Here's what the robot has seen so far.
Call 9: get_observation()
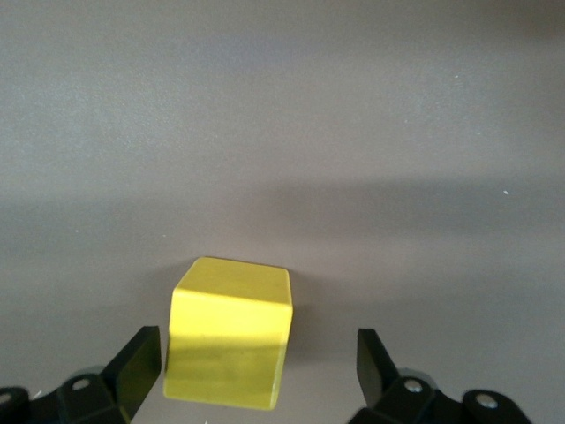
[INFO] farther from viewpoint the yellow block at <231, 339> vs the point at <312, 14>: the point at <312, 14>
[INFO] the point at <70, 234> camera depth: 18 centimeters
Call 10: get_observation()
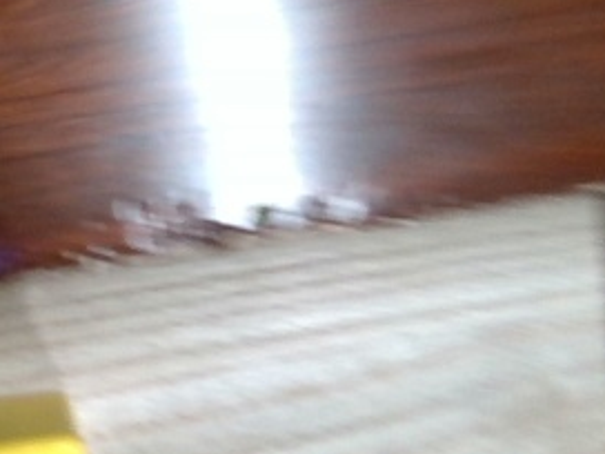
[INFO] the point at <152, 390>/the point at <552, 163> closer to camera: the point at <552, 163>
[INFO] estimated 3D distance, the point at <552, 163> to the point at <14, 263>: 9 centimeters
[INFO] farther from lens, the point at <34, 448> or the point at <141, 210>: the point at <34, 448>
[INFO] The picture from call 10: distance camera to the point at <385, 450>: 25 centimeters
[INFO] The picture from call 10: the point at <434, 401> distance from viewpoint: 25 centimeters
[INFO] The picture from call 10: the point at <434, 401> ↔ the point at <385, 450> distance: 2 centimeters
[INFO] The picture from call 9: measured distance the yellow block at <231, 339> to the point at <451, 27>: 18 centimeters
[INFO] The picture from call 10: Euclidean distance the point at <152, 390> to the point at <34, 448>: 6 centimeters
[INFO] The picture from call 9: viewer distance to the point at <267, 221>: 18 centimeters
